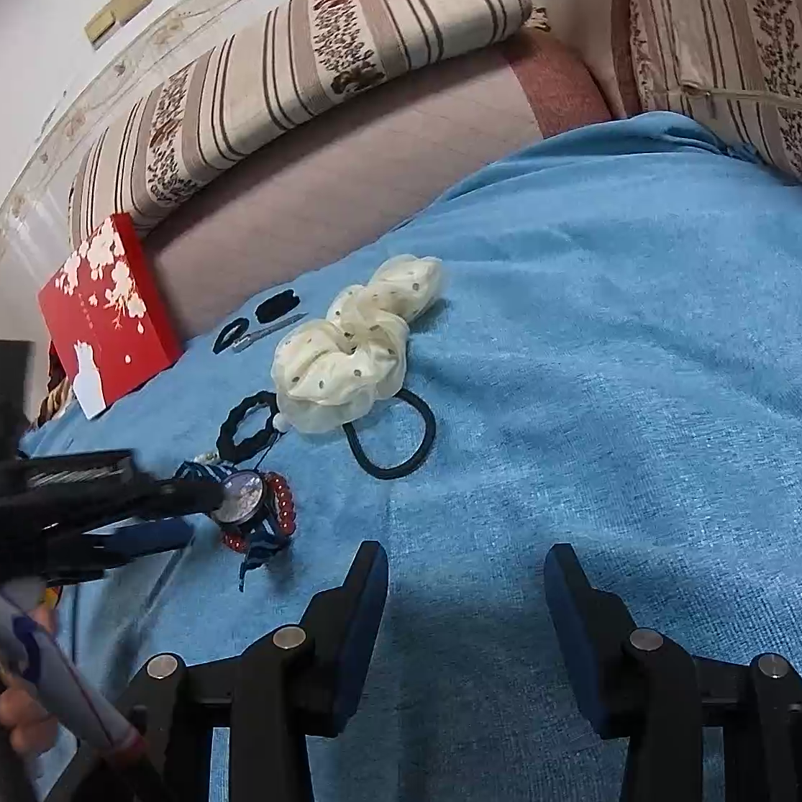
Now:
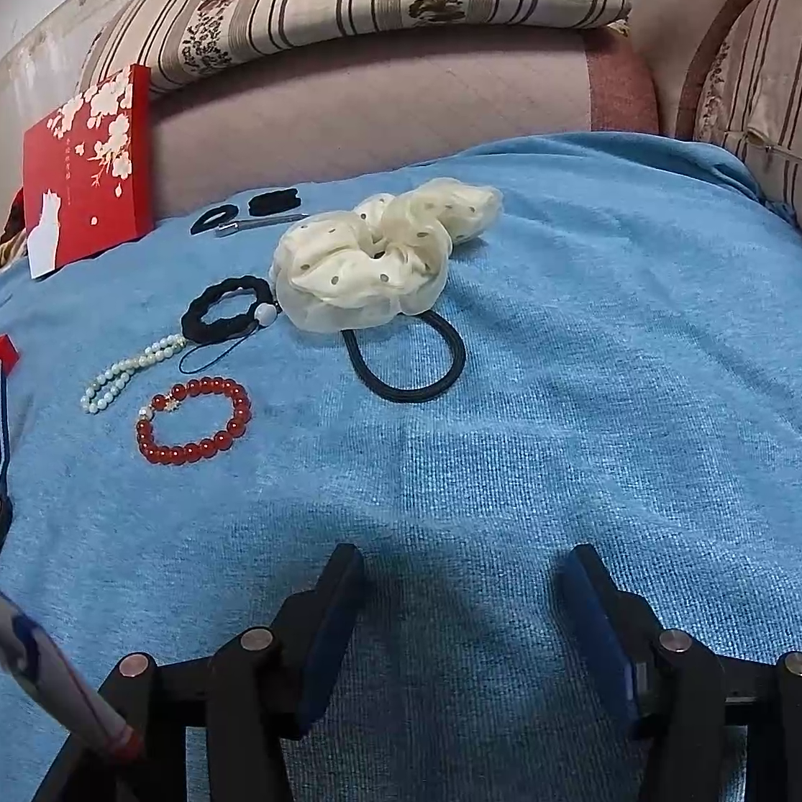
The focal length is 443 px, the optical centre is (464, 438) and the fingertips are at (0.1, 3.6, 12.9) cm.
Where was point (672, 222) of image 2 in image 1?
[622, 216]
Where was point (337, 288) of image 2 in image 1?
[325, 391]
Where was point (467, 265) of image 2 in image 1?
[430, 334]
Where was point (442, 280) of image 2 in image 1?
[403, 361]
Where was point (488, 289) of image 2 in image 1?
[446, 355]
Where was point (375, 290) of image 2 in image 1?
[355, 384]
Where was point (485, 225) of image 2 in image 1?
[433, 293]
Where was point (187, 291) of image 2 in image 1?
[217, 416]
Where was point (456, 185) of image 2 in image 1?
[404, 263]
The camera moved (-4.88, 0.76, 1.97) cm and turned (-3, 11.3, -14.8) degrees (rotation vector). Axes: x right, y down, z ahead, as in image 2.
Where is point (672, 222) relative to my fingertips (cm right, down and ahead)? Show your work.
Match in image 1: (622, 216)
Lens distortion: too large to triangulate
Estimated depth ≈ 25.6 cm
Right of the camera ≈ 14.4 cm
Down from the camera ≈ -15.0 cm
Offset = (right, down, depth) - fingertips = (14.4, -15.0, 25.6) - (0.1, 3.6, 12.9) = (14.3, -18.6, 12.7) cm
Between the fingers? no
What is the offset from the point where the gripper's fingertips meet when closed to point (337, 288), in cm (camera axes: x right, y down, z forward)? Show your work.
Match in image 1: (325, 391)
Lens distortion: small
Corrected for the turn = (325, 391) rotated by (3, -11.3, 14.8) degrees = (242, 313)
Parallax in x = 242 - 337 = -95 px
Pixels from centre = 242 - 464 = -222 px
Depth = (focal length × move right - pixels from centre × move ahead) / parallax = (443 × (-4.88) - (-222) × 1.97) / (-95) = (-2161.84 - (-437.34)) / (-95) = -1724.5 / (-95) = 18.2 cm
Right of the camera ≈ -5.6 cm
Down from the camera ≈ -6.6 cm
Offset = (right, down, depth) - fingertips = (-5.6, -6.6, 18.2) - (0.1, 3.6, 12.9) = (-5.7, -10.2, 5.3) cm
Between the fingers? no
